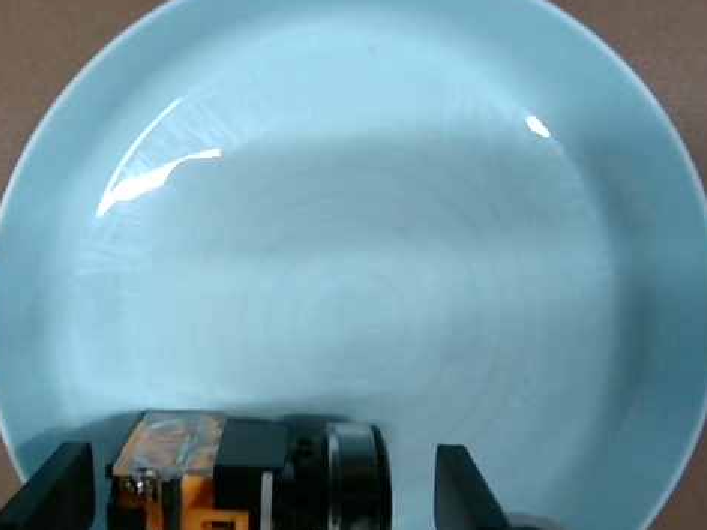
Getting the TCP in line with the blue plate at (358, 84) takes 0.03 metres right and 0.11 metres up.
